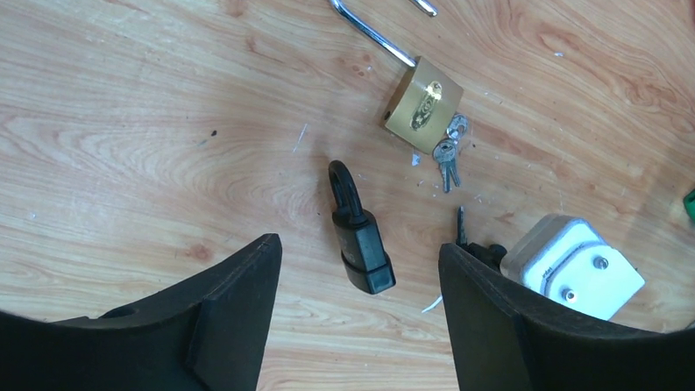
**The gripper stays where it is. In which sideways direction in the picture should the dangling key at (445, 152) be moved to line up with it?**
left

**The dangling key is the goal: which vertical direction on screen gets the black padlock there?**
up

